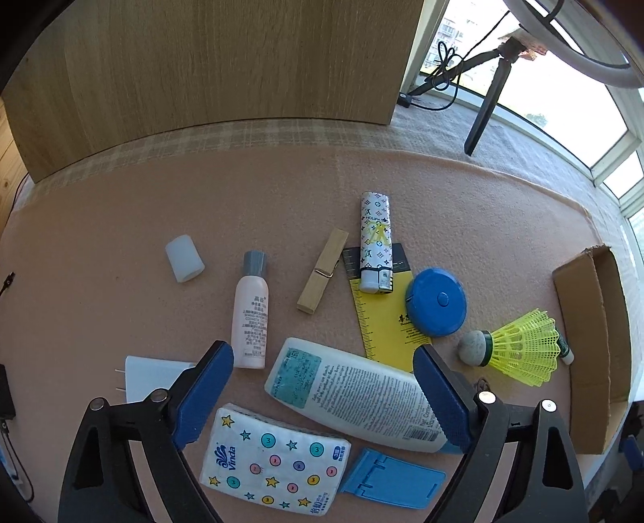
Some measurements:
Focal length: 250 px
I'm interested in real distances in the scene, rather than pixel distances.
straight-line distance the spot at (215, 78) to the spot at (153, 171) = 110 mm
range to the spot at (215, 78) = 169 mm
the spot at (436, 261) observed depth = 185 mm
